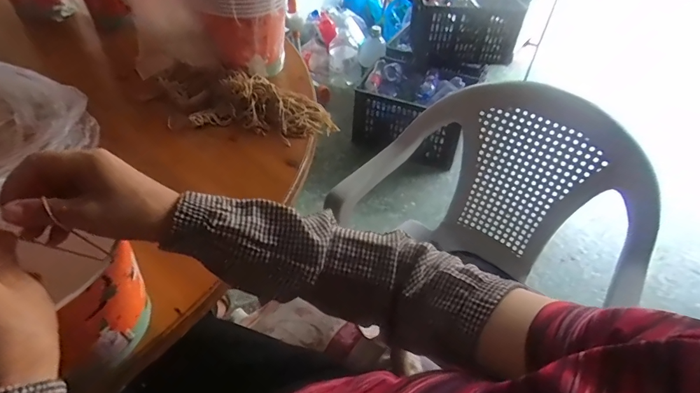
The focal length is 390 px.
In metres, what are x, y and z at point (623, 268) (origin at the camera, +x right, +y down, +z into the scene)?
(0.601, 0.157, 0.865)

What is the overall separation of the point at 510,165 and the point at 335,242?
25.87 inches

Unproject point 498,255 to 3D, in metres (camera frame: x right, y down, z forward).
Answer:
(0.360, 0.144, 0.952)

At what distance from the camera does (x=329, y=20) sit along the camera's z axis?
88.94 inches

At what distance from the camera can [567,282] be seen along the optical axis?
1.399 metres

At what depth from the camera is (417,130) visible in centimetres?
88.8

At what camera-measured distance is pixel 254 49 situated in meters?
0.722

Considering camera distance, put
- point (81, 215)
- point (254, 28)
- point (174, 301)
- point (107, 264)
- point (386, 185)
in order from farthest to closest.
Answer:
point (386, 185) > point (254, 28) > point (174, 301) > point (107, 264) > point (81, 215)

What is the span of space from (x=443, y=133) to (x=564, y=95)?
0.925 metres

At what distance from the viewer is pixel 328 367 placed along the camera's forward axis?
564 mm

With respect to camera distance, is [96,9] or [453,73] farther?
[453,73]

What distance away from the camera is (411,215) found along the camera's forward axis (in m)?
1.590

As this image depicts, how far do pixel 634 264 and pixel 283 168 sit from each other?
30.46 inches

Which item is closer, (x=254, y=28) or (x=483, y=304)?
(x=483, y=304)

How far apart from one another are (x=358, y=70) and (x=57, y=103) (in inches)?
67.89

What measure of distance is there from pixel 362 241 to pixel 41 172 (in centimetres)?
25.5

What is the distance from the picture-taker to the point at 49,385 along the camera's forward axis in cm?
24.0

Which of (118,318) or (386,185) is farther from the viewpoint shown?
(386,185)

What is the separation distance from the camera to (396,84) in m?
1.801

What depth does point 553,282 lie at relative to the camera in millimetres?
1399

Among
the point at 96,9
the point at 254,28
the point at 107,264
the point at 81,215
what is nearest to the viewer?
the point at 81,215

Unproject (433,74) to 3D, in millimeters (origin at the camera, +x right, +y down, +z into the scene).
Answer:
(382, -560, 1797)

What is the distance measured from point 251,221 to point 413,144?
0.622m
